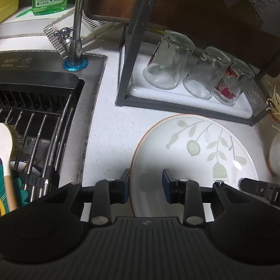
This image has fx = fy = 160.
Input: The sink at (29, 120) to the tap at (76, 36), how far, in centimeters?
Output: 17.3 cm
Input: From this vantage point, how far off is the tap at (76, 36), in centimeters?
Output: 19.5 cm
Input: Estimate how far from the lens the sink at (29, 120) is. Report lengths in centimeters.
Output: 25.2 cm
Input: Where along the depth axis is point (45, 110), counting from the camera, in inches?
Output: 10.3 in
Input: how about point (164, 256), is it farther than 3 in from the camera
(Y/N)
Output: N
